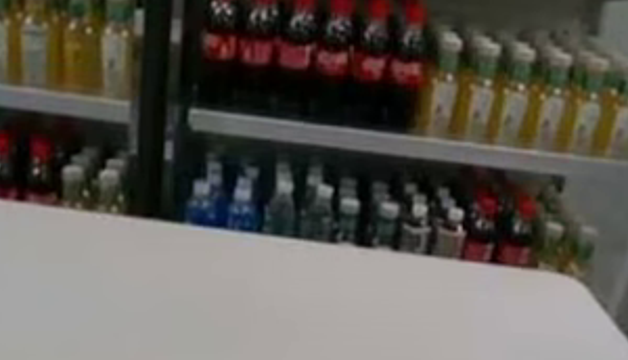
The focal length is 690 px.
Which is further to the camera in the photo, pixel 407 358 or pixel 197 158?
pixel 197 158

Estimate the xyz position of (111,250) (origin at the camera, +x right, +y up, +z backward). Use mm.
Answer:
(-167, -59, -564)

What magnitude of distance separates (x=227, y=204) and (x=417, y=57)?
0.481 m

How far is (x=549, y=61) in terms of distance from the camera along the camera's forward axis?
1335 mm

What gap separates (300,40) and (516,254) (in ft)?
2.000

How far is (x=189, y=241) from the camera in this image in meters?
0.598

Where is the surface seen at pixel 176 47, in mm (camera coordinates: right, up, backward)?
(-236, 225, -1204)

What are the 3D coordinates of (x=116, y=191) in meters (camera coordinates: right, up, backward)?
(-0.392, -0.025, -1.363)

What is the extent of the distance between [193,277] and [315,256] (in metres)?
0.117

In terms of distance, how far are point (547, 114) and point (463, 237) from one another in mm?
290

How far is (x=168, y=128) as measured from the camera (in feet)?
4.099

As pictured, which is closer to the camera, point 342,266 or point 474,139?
point 342,266

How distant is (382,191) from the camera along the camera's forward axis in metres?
1.494

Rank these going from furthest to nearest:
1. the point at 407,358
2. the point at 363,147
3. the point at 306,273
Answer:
the point at 363,147, the point at 306,273, the point at 407,358

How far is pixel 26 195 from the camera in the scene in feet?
4.464

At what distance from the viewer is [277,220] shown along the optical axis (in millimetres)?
1380

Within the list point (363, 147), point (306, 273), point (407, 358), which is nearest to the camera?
point (407, 358)

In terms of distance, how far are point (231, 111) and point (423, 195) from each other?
0.445 m

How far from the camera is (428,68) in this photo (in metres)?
1.348

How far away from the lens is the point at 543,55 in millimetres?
1361

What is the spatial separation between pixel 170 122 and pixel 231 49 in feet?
0.593

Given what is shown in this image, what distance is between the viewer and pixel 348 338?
490mm

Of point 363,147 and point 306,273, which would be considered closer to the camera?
point 306,273
